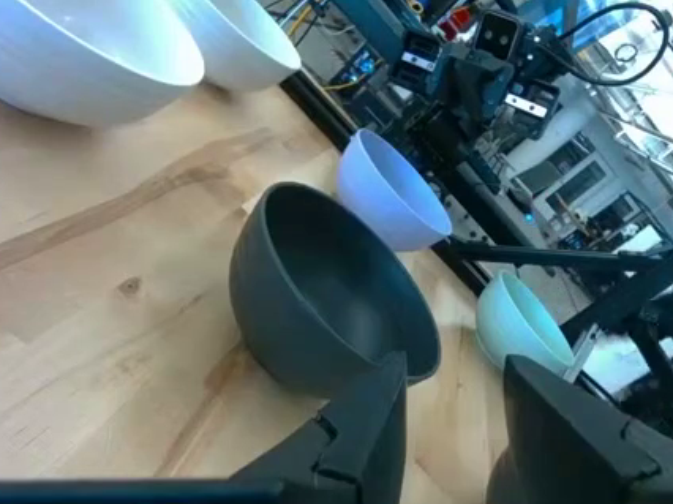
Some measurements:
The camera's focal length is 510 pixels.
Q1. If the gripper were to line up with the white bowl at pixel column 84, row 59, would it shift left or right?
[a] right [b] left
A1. [b]

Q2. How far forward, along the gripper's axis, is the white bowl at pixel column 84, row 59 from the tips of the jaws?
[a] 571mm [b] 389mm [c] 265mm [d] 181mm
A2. [d]

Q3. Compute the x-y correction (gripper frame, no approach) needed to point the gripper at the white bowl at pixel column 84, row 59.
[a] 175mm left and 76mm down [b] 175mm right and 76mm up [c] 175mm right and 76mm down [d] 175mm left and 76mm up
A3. [d]

